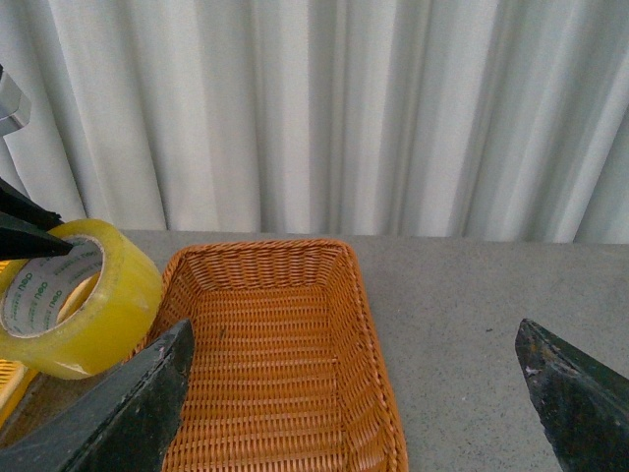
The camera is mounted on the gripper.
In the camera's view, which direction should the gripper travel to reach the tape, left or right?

left

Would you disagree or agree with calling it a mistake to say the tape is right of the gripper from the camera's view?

agree

